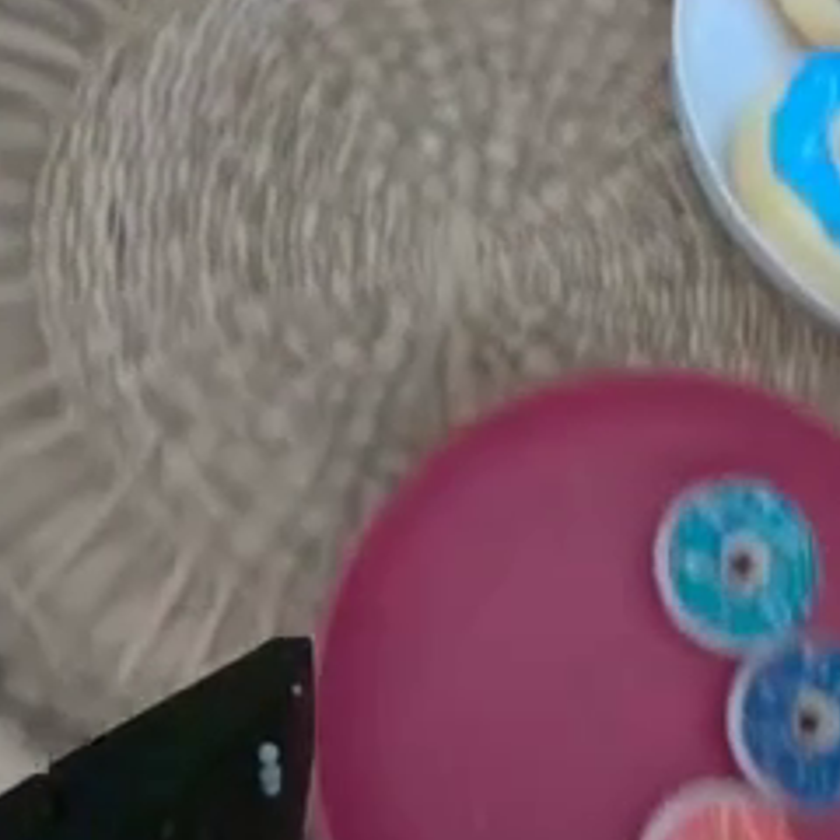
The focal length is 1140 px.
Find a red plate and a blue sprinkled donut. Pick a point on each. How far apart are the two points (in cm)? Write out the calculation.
Red plate: pixel (519, 708), depth: about 31.7 cm
Blue sprinkled donut: pixel (740, 572), depth: about 32.7 cm
Offset in the image plane: about 7.4 cm
Depth offset = 32.7 - 31.7 = 1.0 cm
Total distance = sqrt(offset in the image plane^2 + depth offset^2) = sqrt(7.4^2 + 1.0^2) = 7.5 cm
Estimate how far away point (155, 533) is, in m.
0.312
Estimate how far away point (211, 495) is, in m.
0.317
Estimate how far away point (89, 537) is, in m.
0.307
